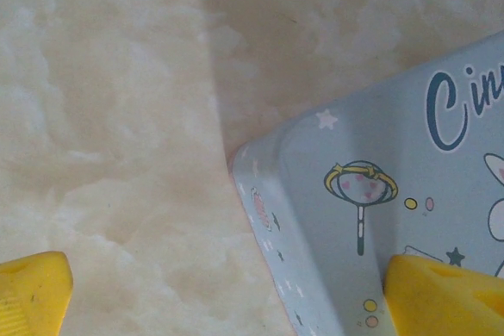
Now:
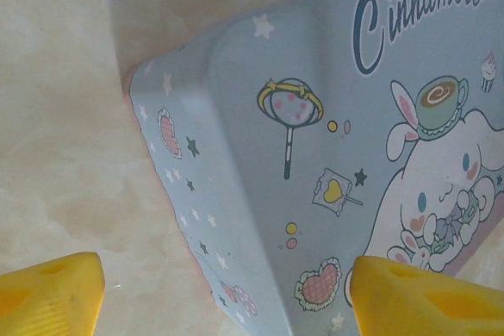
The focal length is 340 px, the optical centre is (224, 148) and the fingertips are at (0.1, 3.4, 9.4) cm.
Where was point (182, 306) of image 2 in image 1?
out of view
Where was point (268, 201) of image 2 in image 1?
[341, 277]
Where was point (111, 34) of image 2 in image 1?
[216, 127]
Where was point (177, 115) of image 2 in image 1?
[263, 193]
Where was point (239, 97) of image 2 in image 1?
[307, 181]
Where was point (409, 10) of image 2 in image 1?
[500, 81]
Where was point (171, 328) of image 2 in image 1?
out of view
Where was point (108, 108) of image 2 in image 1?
[214, 187]
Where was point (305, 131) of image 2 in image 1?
[378, 209]
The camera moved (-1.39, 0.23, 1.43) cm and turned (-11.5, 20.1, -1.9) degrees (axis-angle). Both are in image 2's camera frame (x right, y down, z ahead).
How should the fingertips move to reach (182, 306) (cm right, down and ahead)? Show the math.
In image 1: out of view, so can't triangulate
Estimated depth ≈ 16.2 cm
Right of the camera = (x − centre x) × depth ÷ focal length = (182 − 224) × 16.2 ÷ 340 = -2.0 cm
Down from the camera = (y − centre y) × depth ÷ focal length = (306 − 148) × 16.2 ÷ 340 = 7.5 cm
From the fingertips = (right, down, depth) − fingertips = (-2.0, 7.5, 16.2) − (0.1, 3.4, 9.4) = (-2.1, 4.1, 6.8) cm
Between the fingers? no
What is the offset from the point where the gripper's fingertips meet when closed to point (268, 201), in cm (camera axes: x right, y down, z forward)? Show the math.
In image 1: (341, 277)
Lens distortion: small
Without the rotation = (341, 277) rotated by (11.5, -20.1, 1.9) degrees = (212, 200)
Shift in x = 212 − 268 = -56 px
Pixels from centre = 212 − 224 = -12 px
Depth = (focal length × move right − pixels from centre × move ahead) ÷ shift = (340 × (-1.39) − (-12) × 1.43) ÷ (-56) = (-472.6 − (-17.16)) ÷ (-56) = -455.44 ÷ (-56) = 8.1 cm
Right of the camera = (x − centre x) × depth ÷ focal length = (268 − 224) × 8.1 ÷ 340 = 1.0 cm
Down from the camera = (y − centre y) × depth ÷ focal length = (201 − 148) × 8.1 ÷ 340 = 1.3 cm
From the fingertips = (right, down, depth) − fingertips = (1.0, 1.3, 8.1) − (0.1, 3.4, 9.4) = (0.9, -2.1, -1.3) cm
Between the fingers? no
